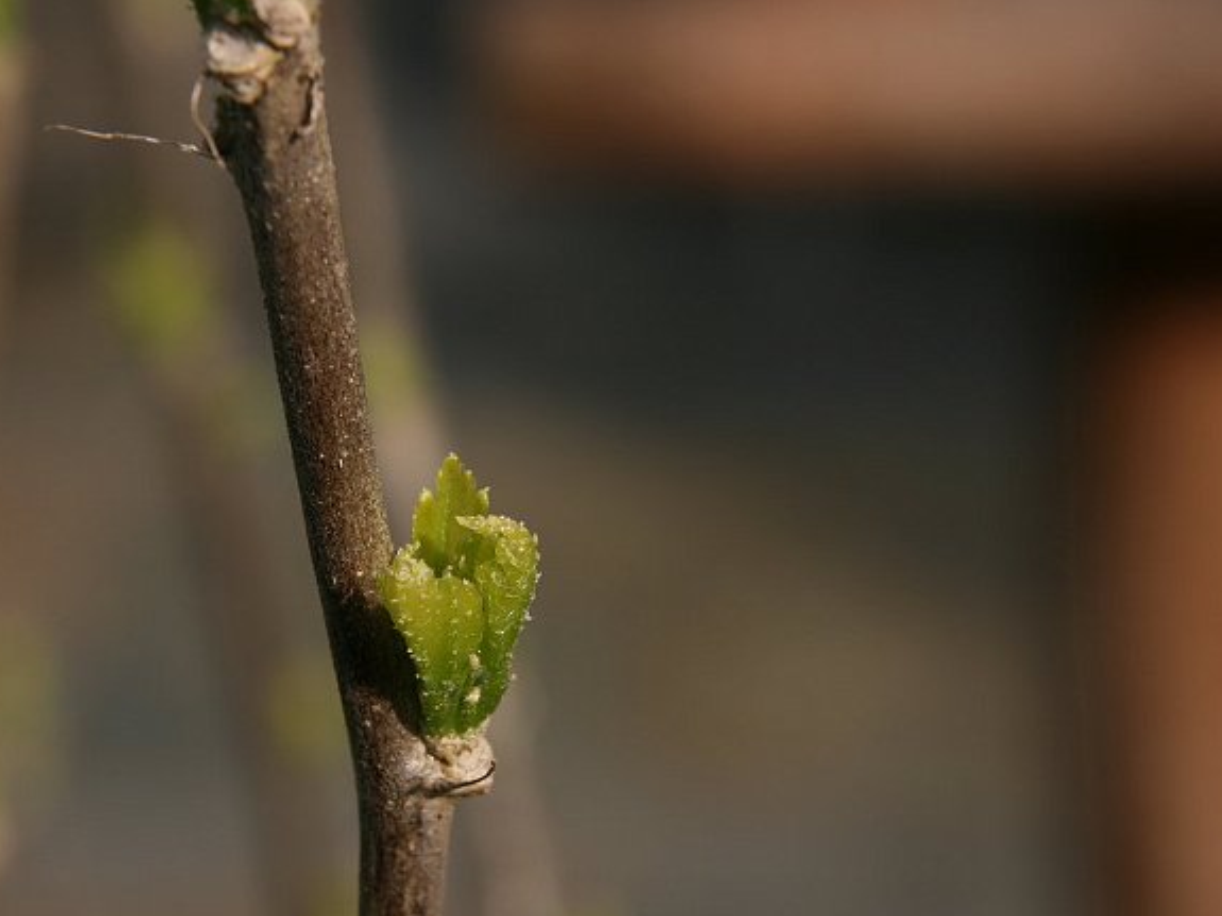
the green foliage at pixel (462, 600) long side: 13 mm
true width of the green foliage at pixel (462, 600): 7 mm
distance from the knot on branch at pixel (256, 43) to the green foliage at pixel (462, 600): 29 mm
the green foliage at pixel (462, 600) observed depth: 134 mm
